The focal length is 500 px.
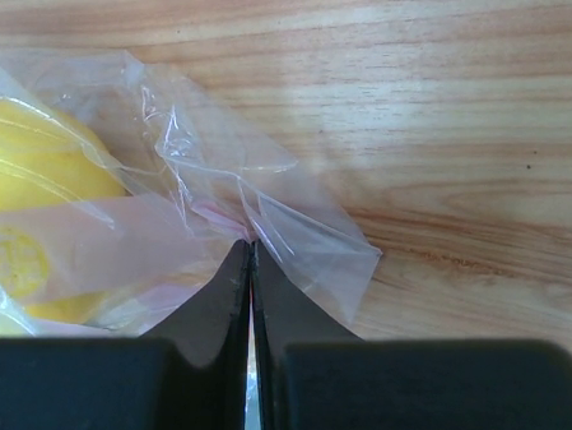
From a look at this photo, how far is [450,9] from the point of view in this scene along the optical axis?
0.10 metres

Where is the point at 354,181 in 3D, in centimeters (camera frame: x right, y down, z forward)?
(1.7, -0.9, 12.7)

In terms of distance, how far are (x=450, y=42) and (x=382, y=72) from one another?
1.6cm

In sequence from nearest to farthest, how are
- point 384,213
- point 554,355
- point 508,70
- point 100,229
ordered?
point 554,355 → point 508,70 → point 384,213 → point 100,229

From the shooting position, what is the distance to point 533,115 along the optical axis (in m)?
0.10

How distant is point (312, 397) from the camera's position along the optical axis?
1.27 inches

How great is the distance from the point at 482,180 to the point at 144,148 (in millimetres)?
99

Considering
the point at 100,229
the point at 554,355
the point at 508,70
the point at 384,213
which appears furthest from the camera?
the point at 100,229

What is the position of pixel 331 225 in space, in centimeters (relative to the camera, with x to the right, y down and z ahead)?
(1.2, 0.3, 13.3)

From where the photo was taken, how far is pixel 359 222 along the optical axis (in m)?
0.13

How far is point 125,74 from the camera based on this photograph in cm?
14.9

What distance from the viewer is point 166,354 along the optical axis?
1.38 inches

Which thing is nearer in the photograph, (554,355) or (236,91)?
(554,355)

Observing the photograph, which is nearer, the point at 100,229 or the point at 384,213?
the point at 384,213

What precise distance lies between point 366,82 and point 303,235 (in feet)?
0.15

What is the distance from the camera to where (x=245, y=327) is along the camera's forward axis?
95 millimetres

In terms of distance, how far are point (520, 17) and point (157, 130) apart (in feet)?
0.33

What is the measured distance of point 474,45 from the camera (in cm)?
10.2

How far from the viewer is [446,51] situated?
0.345 ft

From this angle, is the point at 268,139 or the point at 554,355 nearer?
the point at 554,355

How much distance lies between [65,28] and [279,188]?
0.304ft

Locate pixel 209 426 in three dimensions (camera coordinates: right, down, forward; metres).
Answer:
(-0.008, 0.022, 0.053)
